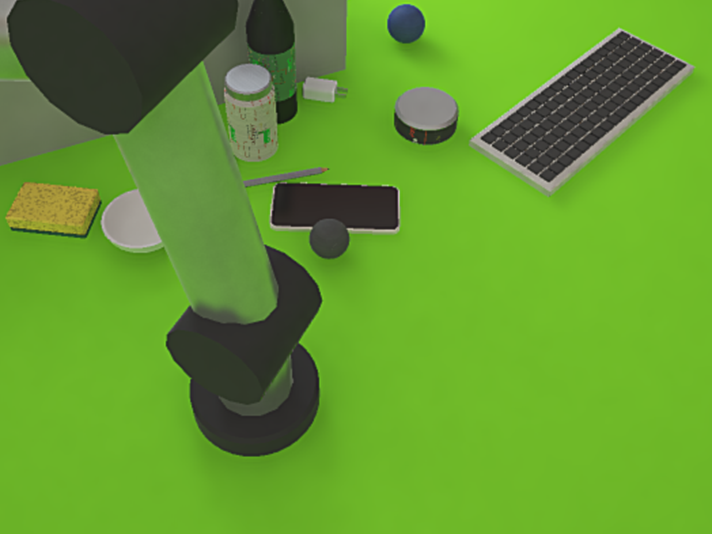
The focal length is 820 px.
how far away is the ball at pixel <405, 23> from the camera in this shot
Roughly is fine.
Approx. 1170mm.

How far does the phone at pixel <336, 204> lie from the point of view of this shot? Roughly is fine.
Approx. 999mm.

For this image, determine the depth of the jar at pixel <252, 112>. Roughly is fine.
Approx. 979mm.

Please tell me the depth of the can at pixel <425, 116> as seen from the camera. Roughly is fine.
Approx. 1062mm.

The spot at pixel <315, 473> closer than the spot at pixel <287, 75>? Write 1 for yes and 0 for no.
1

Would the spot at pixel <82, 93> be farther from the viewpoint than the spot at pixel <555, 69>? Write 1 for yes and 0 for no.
0

